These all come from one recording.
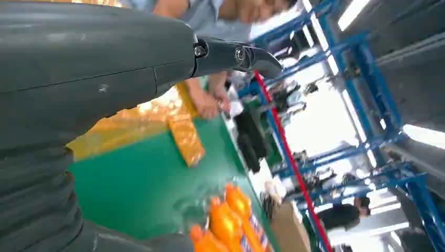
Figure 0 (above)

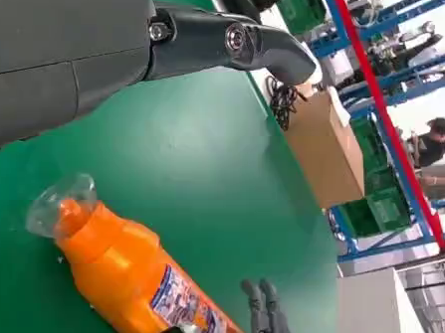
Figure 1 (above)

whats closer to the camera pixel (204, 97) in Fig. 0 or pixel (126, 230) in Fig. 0 pixel (126, 230) in Fig. 0
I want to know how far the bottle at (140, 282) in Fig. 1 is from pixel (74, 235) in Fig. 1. 67 mm
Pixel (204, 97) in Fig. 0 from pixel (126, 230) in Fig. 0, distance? 511 mm
